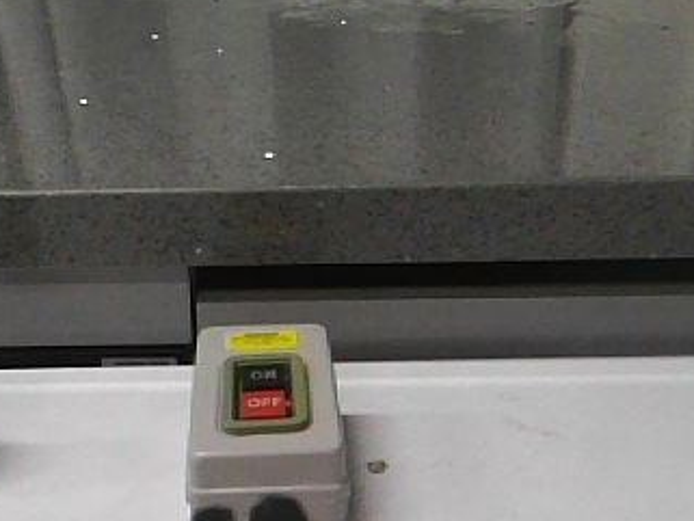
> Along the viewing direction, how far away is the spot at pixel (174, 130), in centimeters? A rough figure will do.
The camera is 58 cm from the spot at pixel (174, 130).
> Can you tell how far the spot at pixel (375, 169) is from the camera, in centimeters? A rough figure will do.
Its depth is about 51 cm.
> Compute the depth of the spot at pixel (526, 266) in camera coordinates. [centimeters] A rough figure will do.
About 53 cm from the camera.
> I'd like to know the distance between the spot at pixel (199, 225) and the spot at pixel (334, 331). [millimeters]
I get 91 mm.
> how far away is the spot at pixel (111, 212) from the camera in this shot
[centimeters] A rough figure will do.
Looks like 49 cm.
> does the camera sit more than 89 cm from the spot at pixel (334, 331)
No.
